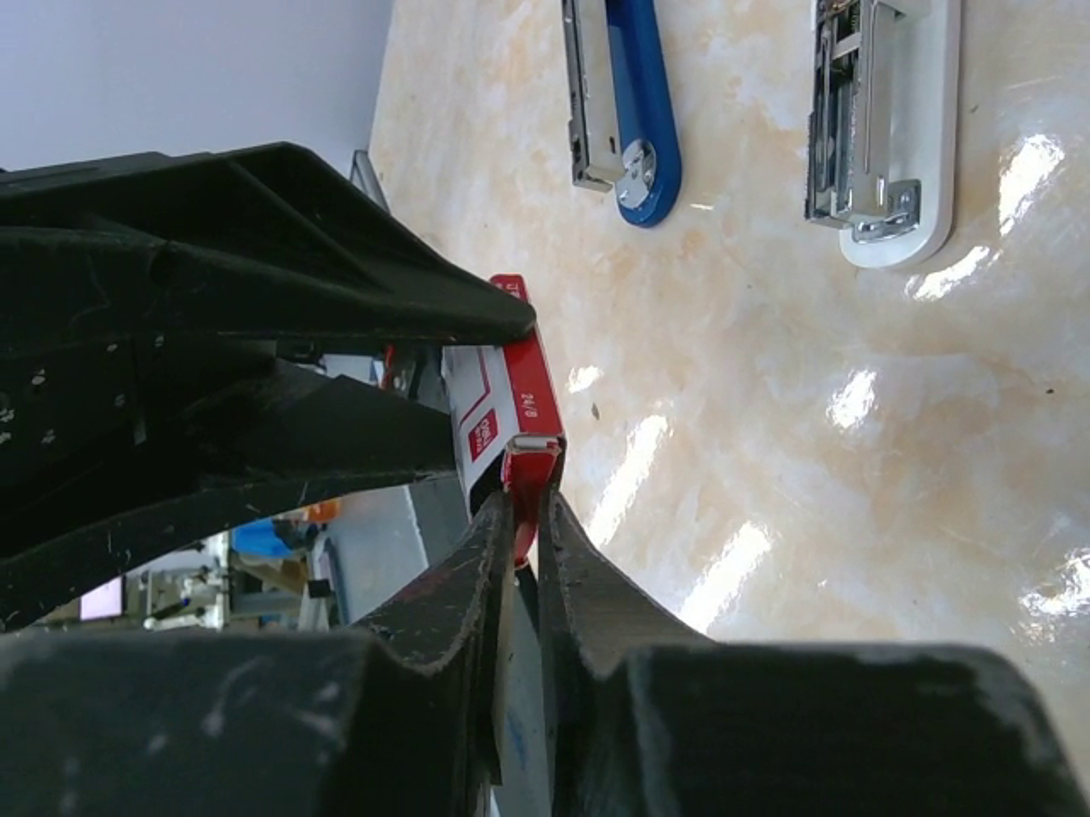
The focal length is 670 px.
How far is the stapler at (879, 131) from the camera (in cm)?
16.2
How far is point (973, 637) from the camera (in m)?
0.17
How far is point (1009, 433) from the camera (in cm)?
15.9
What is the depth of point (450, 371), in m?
0.18
